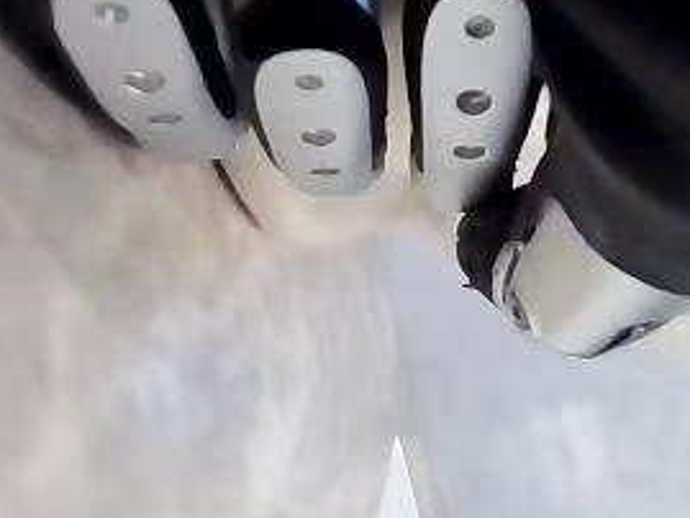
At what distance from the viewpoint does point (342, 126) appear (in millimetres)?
104

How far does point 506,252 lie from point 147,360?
5.3 cm

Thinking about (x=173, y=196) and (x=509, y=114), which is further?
(x=173, y=196)

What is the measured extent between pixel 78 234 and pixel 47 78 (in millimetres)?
20

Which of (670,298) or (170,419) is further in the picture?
(170,419)

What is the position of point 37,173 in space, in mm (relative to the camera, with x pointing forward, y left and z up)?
(97, 37, 10)

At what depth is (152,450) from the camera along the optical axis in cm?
11.3

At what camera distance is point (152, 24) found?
0.287ft

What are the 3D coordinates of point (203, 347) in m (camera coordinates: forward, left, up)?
(0.133, 0.023, -0.015)

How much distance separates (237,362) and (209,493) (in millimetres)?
27

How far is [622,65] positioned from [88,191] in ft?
0.238

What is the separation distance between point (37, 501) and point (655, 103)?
7.4 cm

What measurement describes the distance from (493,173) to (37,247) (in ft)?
0.192

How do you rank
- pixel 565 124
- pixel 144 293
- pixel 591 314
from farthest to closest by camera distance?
pixel 144 293
pixel 591 314
pixel 565 124

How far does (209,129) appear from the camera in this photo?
4.20 inches

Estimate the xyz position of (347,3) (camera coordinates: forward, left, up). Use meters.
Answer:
(0.093, 0.000, 0.031)

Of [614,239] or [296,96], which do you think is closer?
[614,239]

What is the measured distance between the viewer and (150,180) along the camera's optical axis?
0.121 meters

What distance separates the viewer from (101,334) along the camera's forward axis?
0.104 meters

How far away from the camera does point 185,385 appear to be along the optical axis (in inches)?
4.91

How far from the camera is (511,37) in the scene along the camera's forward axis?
8.1 cm

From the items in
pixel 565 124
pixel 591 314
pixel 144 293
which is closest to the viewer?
pixel 565 124

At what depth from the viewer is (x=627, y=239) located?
7.4cm
